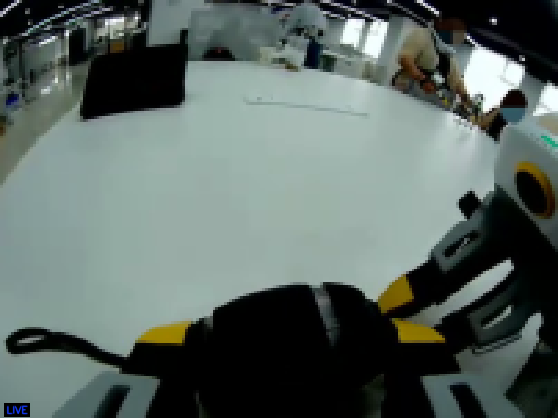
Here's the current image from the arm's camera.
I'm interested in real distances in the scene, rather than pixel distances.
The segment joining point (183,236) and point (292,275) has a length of 10 cm.
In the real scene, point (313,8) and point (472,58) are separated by 444 cm, point to point.
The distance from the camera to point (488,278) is 20 cm.
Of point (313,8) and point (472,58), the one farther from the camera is point (472,58).
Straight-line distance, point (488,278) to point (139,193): 42 cm.
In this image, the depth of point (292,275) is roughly 18 cm.
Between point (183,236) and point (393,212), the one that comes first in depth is point (183,236).
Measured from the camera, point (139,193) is 22 cm away.
